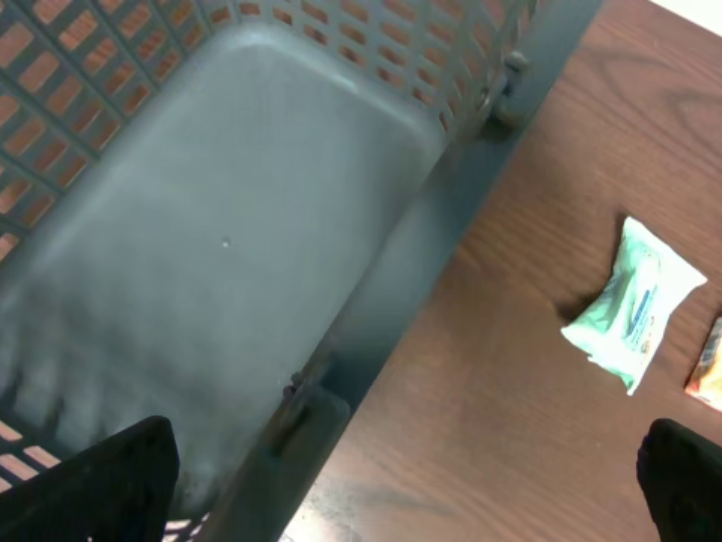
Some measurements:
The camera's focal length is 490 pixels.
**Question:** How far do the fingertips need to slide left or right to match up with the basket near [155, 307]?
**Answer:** My estimate is 0.188 metres left.

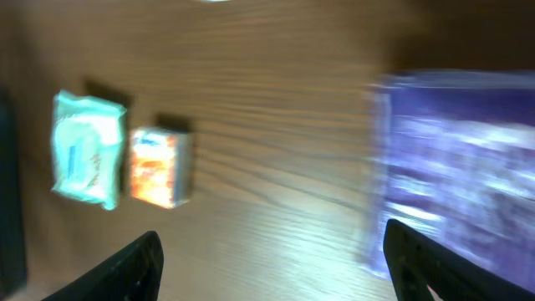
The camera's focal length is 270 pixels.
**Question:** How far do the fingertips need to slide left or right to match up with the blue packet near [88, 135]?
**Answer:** My estimate is 0.194 metres left.

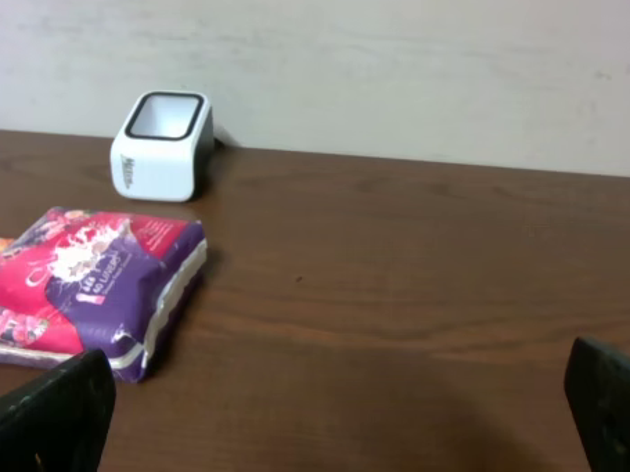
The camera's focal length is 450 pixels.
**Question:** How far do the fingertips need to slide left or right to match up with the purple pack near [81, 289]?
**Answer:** My estimate is 0.156 metres left.

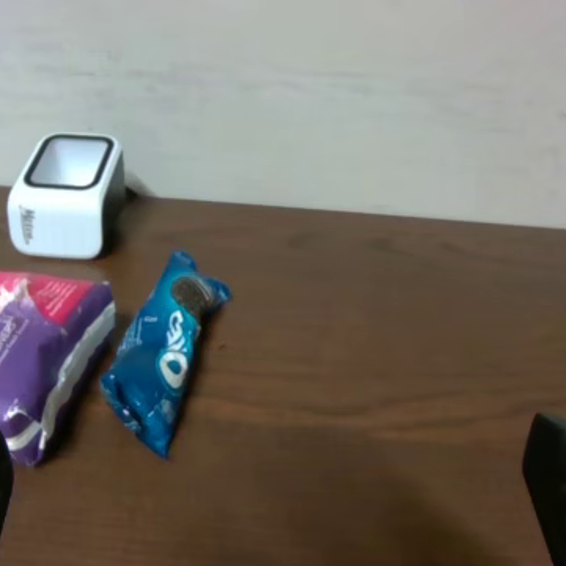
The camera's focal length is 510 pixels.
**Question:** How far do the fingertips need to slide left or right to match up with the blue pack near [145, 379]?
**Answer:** My estimate is 0.067 metres left.

